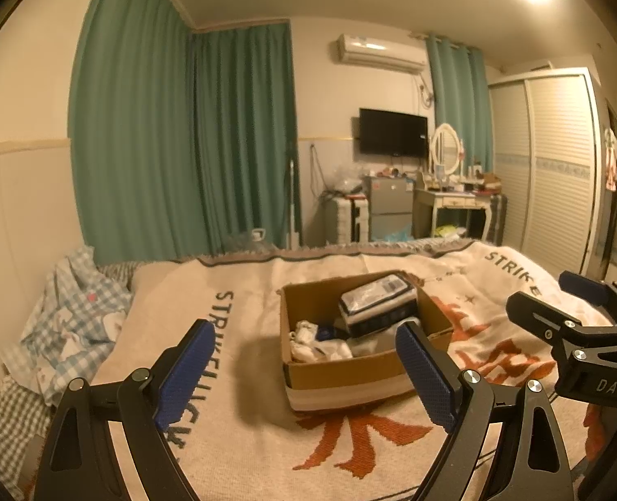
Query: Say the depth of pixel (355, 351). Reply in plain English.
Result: The camera is 35.4 cm from pixel (355, 351).
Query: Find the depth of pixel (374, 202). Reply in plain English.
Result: Maybe 190.3 cm.
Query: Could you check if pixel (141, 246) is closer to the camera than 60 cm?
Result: No
